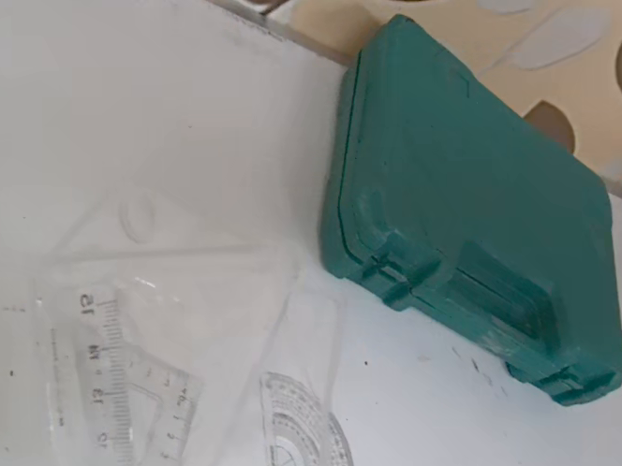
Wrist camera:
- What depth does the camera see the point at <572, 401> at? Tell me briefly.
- Along the camera's viewing axis, the point at <572, 401> is 46 cm out.
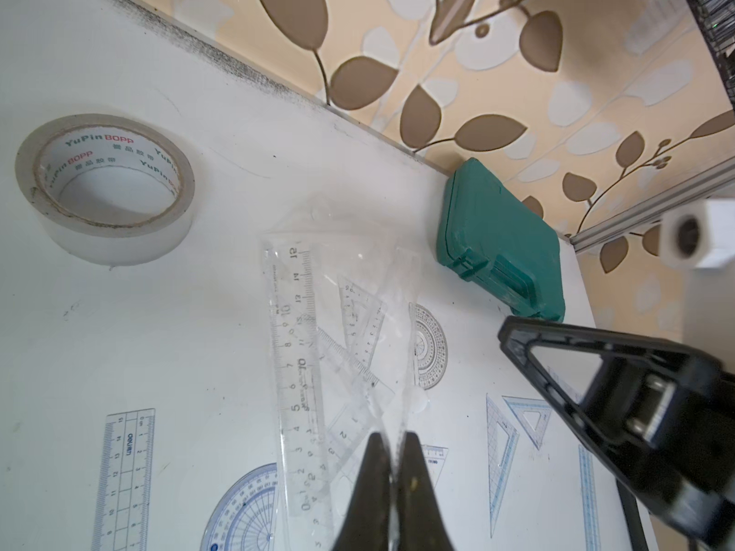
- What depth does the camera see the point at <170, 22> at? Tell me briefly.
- Along the camera's viewing axis, the point at <170, 22> is 38 cm out.
